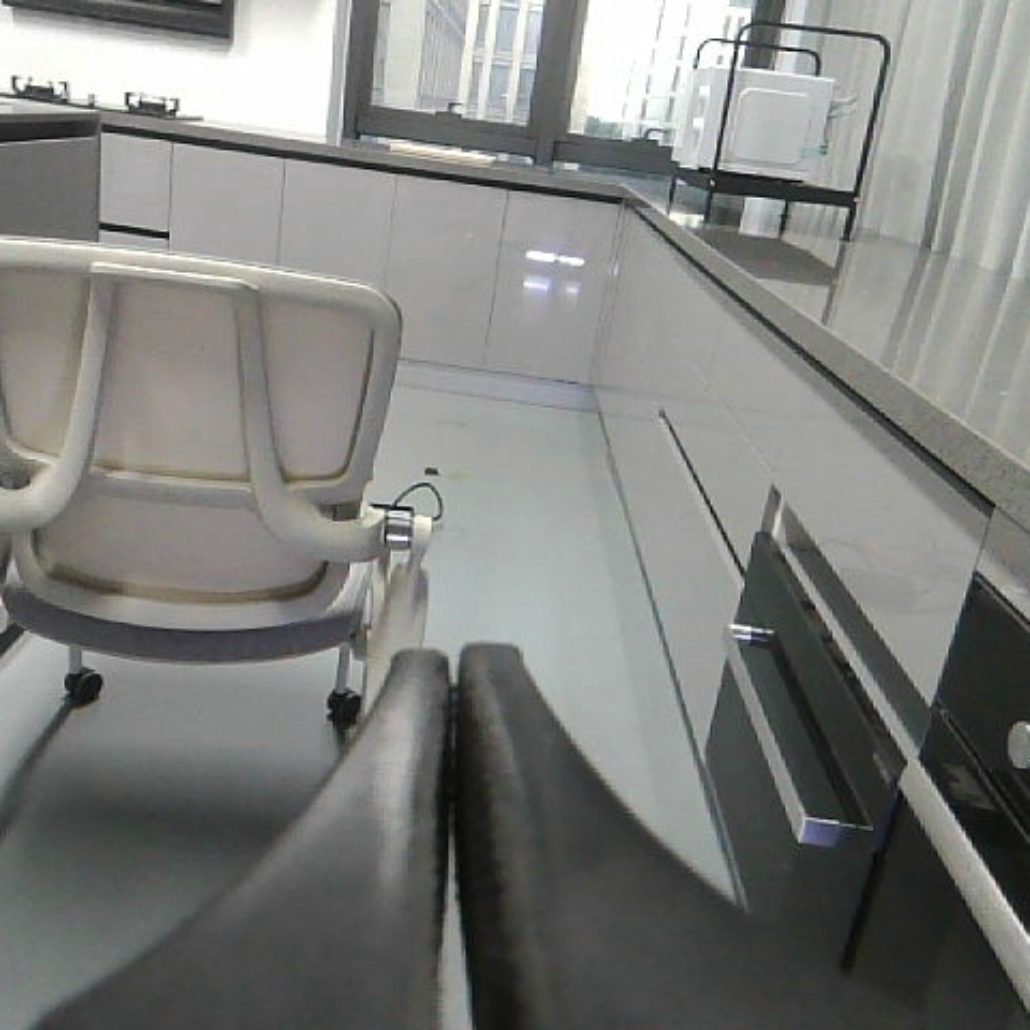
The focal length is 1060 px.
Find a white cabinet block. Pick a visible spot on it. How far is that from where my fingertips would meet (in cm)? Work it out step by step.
Where the fingertips would meet: pixel (459, 731), depth ≈ 12.0 cm
White cabinet block: pixel (228, 194), depth ≈ 380.9 cm
Forward = object depth − fingertip depth = 380.9 − 12.0 = 368.9 cm
Right of the fingertips ≈ -81.6 cm
Down from the fingertips ≈ -100.1 cm
Total distance = √(forward² + right² + down²) = √(368.9² + (-81.6)² + (-100.1)²) = 390.9 cm
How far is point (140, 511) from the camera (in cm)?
113.3
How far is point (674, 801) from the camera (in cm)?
171.8
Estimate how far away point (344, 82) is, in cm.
428.9
